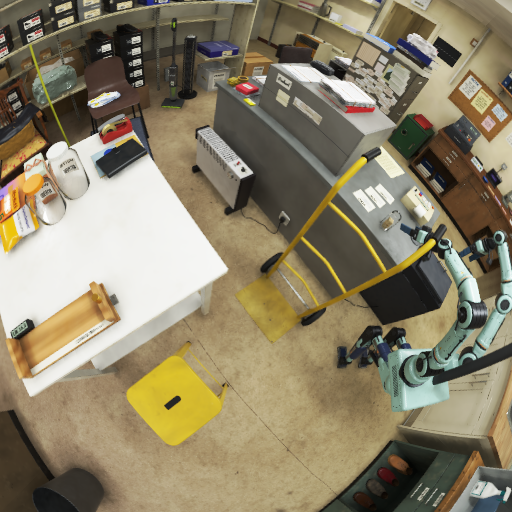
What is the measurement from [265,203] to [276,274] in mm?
531

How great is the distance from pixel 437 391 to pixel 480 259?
2.790 meters

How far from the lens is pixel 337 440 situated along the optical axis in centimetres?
129.1

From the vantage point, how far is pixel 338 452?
125.1 centimetres

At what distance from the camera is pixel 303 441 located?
1260 millimetres

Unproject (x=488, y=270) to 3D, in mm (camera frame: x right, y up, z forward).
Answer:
(3324, -207, 2306)

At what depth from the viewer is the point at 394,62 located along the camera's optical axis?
56.06 inches

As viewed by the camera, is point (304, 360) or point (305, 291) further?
point (305, 291)

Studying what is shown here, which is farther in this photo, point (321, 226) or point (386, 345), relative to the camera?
point (321, 226)

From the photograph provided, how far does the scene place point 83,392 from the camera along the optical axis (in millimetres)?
1089

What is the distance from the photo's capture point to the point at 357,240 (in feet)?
4.008

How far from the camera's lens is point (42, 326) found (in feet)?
1.689

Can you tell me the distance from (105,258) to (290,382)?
131.7 cm

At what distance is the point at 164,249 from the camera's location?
721 mm

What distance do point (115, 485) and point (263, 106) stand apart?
2.631m

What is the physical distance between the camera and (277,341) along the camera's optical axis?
151.5cm

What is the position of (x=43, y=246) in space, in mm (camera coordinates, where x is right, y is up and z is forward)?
(-750, 34, 619)

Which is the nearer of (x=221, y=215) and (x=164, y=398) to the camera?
(x=164, y=398)

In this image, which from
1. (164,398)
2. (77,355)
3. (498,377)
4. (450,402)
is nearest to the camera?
(77,355)

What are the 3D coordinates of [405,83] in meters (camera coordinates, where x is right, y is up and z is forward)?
(1.345, 1.552, 1.482)

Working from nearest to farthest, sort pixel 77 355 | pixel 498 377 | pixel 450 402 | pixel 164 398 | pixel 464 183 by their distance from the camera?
1. pixel 77 355
2. pixel 164 398
3. pixel 498 377
4. pixel 450 402
5. pixel 464 183

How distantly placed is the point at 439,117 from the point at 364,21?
188.9 cm

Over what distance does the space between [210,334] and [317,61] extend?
1856 mm
